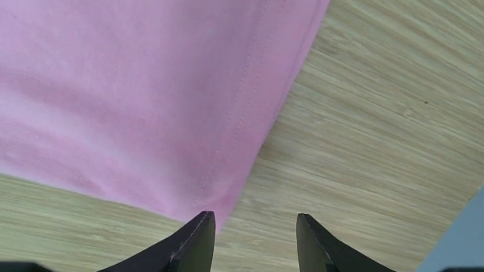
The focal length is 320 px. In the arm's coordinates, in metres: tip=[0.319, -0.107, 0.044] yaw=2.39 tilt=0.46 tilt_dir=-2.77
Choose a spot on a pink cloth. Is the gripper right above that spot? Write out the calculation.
Pink cloth: pixel (142, 97)
Where the gripper would land: (242, 188)
Error right in the image ~ -0.046 m
Error up in the image ~ 0.053 m
Image right, in the arm's axes = (cos(yaw), sin(yaw)) = (cos(2.39), sin(2.39)) = (-0.731, 0.683)
Image up, in the arm's axes = (-sin(yaw), cos(yaw)) = (-0.683, -0.731)
Move = error right * image right + error up * image up = -0.046 * (-0.731, 0.683) + 0.053 * (-0.683, -0.731) = (-0.003, -0.070) m
Target = tip + move = (0.319, -0.107) + (-0.003, -0.070) = (0.316, -0.177) m
Length of the move = sqrt((-0.003)**2 + (-0.070)**2) = 0.070 m
Lined up (within 0.02 m)? 0.070 >= 0.02, so no
